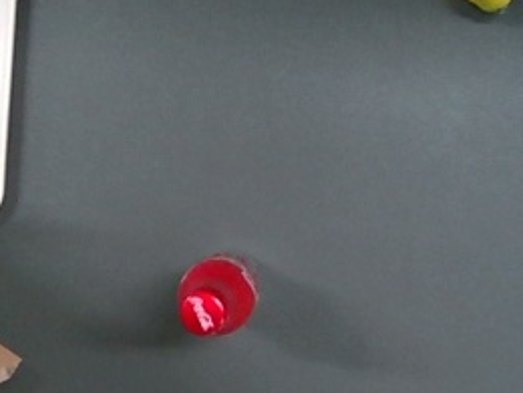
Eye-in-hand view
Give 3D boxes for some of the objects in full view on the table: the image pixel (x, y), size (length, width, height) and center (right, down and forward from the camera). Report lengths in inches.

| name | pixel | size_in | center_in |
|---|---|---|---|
| red bottle | [218, 295] | [1.8, 1.6, 7.2] | [-1.0, 2.5, 21.6] |

